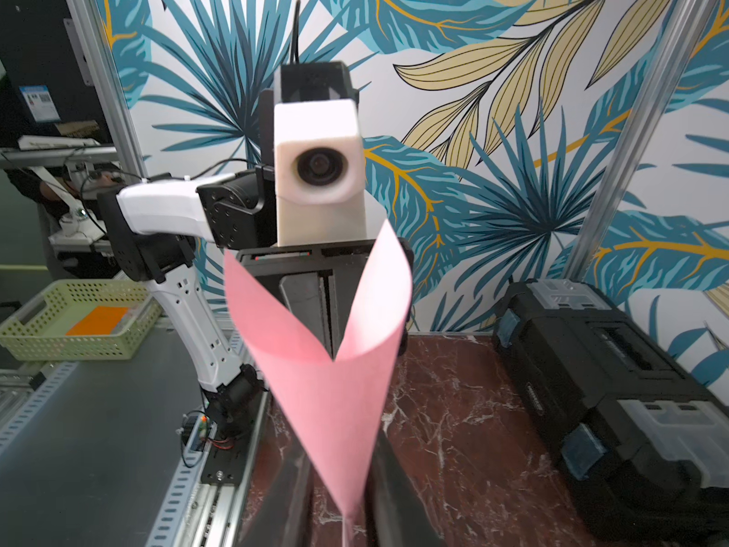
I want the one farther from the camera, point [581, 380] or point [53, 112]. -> Point [53, 112]
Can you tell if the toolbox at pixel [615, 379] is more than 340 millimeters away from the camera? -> Yes
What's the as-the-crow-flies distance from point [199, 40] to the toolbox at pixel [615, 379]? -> Around 872 millimeters
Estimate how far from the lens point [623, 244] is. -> Around 693 millimeters
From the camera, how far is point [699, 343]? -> Around 562 millimeters
